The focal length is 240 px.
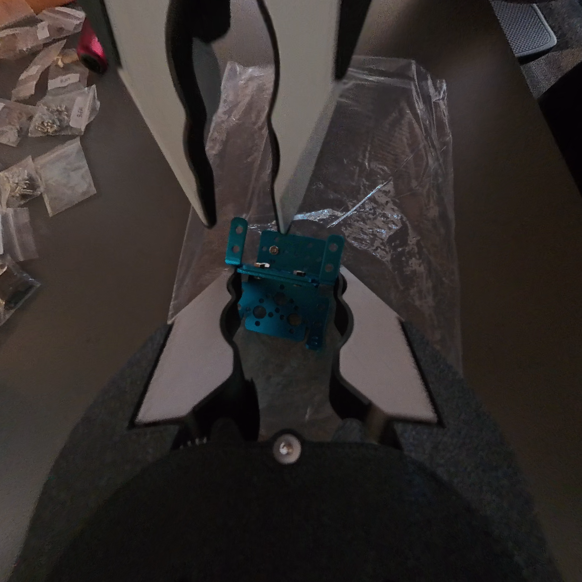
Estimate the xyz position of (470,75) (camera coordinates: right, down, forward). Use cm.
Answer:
(13.3, -16.0, 18.2)

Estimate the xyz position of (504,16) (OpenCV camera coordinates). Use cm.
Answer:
(25.6, -33.0, 29.4)

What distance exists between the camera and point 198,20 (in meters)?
0.09

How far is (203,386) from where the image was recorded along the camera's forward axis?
6.8cm

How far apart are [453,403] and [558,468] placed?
121 millimetres

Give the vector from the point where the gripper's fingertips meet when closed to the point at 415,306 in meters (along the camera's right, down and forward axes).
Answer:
(0.074, 0.024, -0.007)

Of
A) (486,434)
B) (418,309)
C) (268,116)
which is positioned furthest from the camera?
(418,309)

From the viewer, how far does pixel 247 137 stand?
0.18 meters

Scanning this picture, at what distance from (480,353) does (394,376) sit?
101mm

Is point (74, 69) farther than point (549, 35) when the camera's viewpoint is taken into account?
No

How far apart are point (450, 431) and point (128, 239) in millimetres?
203

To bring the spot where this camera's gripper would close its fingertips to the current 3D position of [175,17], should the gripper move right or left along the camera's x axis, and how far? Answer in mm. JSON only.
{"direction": "left", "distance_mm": 36}

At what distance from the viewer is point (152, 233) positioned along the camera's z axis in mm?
171

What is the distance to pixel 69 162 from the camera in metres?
0.19

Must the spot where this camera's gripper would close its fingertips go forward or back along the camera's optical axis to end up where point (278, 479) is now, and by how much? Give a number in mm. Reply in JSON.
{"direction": "back", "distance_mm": 106}

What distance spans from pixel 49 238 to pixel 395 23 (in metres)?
0.32

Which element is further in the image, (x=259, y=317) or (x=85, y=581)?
(x=259, y=317)

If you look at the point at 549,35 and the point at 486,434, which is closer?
the point at 486,434

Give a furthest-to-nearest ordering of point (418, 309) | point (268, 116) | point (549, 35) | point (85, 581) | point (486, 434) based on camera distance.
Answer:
1. point (549, 35)
2. point (418, 309)
3. point (268, 116)
4. point (486, 434)
5. point (85, 581)

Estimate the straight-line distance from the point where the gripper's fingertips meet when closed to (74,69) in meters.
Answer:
0.27

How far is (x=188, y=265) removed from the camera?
16.3 cm

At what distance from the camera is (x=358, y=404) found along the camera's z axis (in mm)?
69

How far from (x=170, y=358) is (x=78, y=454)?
0.03 meters

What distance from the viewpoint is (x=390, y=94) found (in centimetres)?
18.3

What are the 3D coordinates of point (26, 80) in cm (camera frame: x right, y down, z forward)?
(-22.5, -17.9, 20.7)

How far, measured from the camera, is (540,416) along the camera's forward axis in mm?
127

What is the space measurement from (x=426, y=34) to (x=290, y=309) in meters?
0.24
